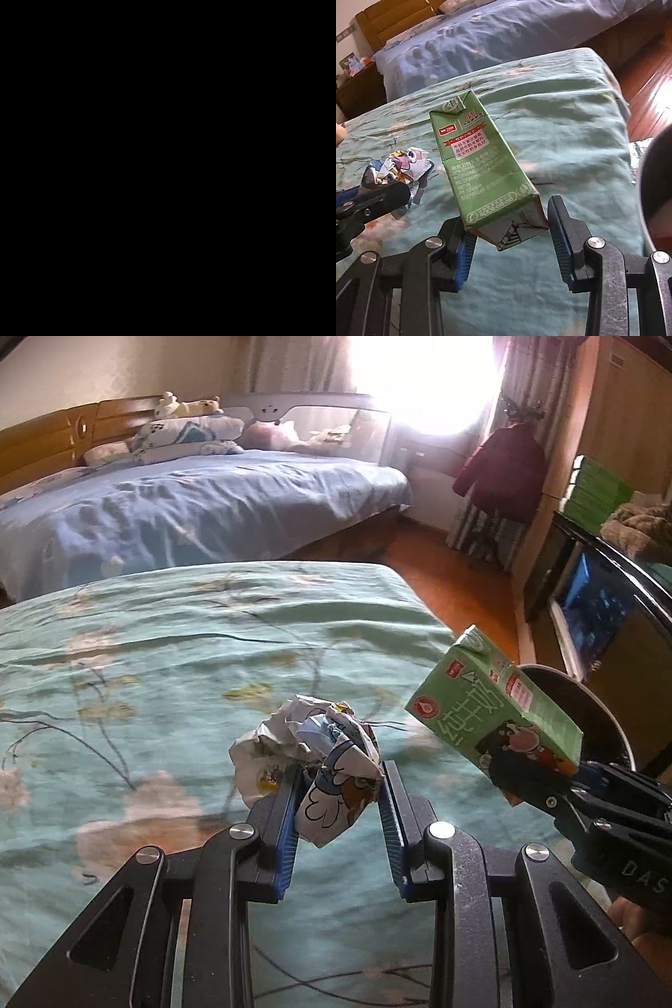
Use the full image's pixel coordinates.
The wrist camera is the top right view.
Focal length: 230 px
1. From this photo, how wide is the green milk carton at pixel 480,162 in mm?
31 millimetres.
2. I want to know how far the green milk carton at pixel 480,162 is from the camera. Give it in mm.
103 millimetres.
